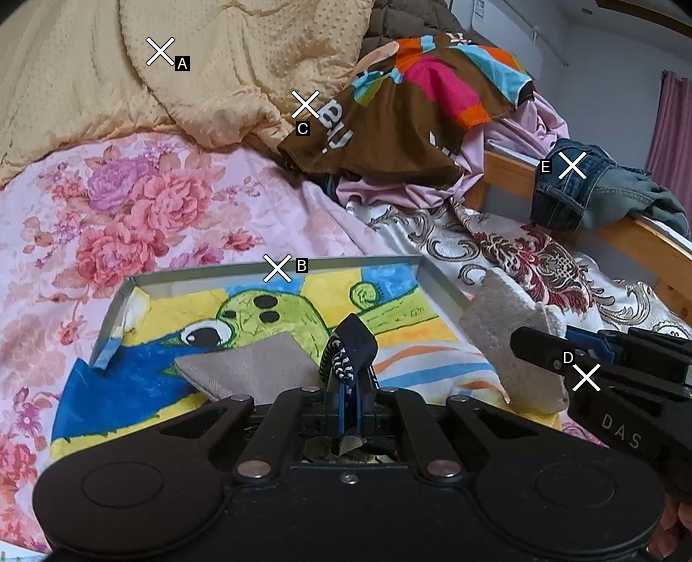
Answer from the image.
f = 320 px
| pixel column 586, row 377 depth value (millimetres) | 105 |
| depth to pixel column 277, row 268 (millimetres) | 354 |
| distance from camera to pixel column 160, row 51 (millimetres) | 479 |
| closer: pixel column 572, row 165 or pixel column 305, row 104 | pixel column 572, row 165 |
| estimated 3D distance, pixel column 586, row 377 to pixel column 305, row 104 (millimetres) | 647 |
